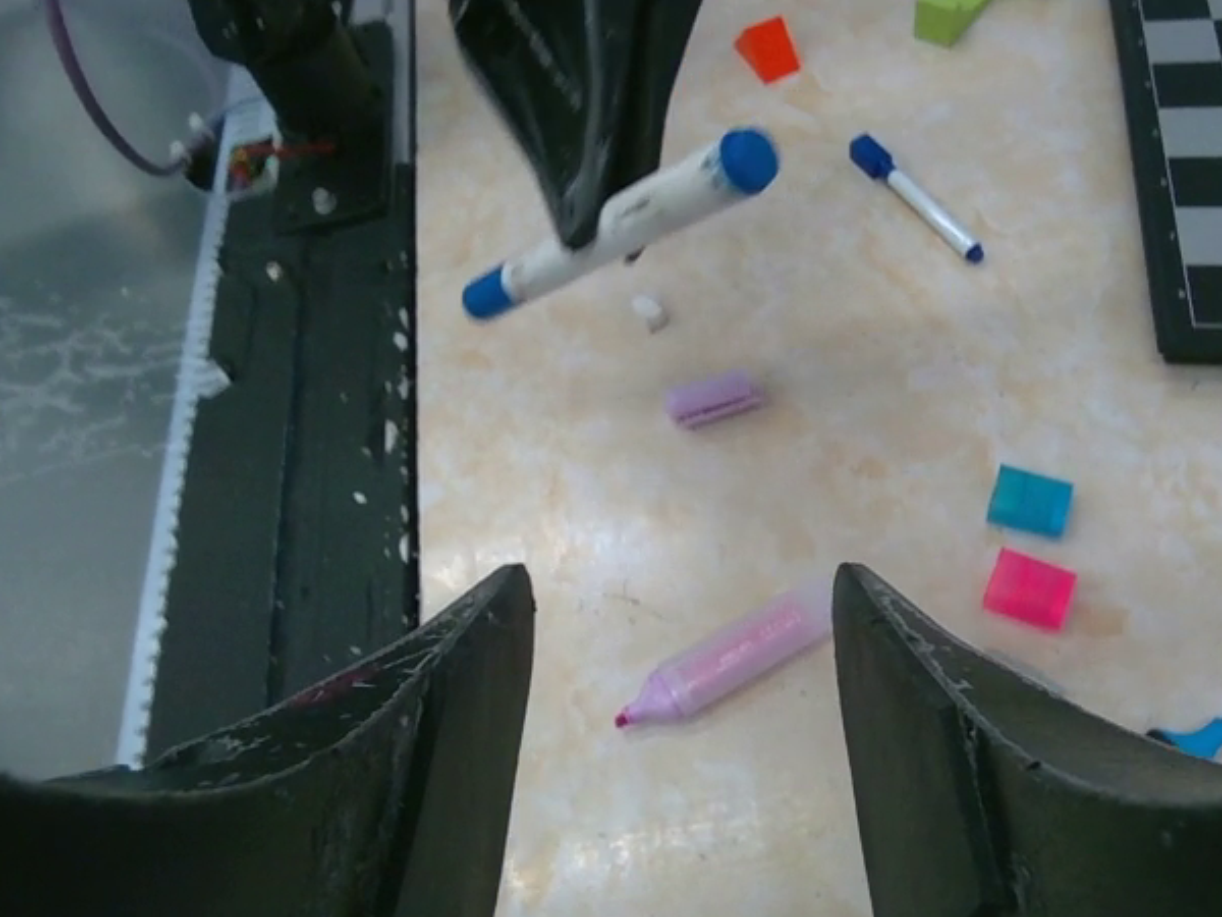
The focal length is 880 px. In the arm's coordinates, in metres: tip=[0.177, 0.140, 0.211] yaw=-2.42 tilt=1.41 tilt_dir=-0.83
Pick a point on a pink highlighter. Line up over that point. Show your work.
Pink highlighter: pixel (721, 665)
Going straight down, the gripper lands at: (761, 811)
Offset right in the picture ~ -0.013 m
Offset up in the picture ~ 0.054 m
Picture right, in the arm's axes = (cos(yaw), sin(yaw)) = (cos(-2.42), sin(-2.42)) = (-0.751, -0.661)
Picture up, in the arm's axes = (-sin(yaw), cos(yaw)) = (0.661, -0.751)
Move = offset right * picture right + offset up * picture up = -0.013 * (-0.751, -0.661) + 0.054 * (0.661, -0.751) = (0.045, -0.032) m
Goal = tip + move = (0.177, 0.140) + (0.045, -0.032) = (0.222, 0.108) m
Length of the move = sqrt(0.045**2 + (-0.032)**2) = 0.055 m
Already lined up (within 0.02 m)? 0.055 >= 0.02, so no
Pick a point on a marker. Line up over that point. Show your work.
Marker: pixel (870, 157)
Going straight down, the gripper lands at: (761, 811)
Offset right in the picture ~ 0.072 m
Offset up in the picture ~ 0.331 m
Picture right, in the arm's axes = (cos(yaw), sin(yaw)) = (cos(-2.42), sin(-2.42)) = (-0.751, -0.661)
Picture up, in the arm's axes = (-sin(yaw), cos(yaw)) = (0.661, -0.751)
Move = offset right * picture right + offset up * picture up = 0.072 * (-0.751, -0.661) + 0.331 * (0.661, -0.751) = (0.165, -0.296) m
Goal = tip + move = (0.177, 0.140) + (0.165, -0.296) = (0.342, -0.156) m
Length of the move = sqrt(0.165**2 + (-0.296)**2) = 0.339 m
Already lined up (within 0.02 m)? 0.339 >= 0.02, so no
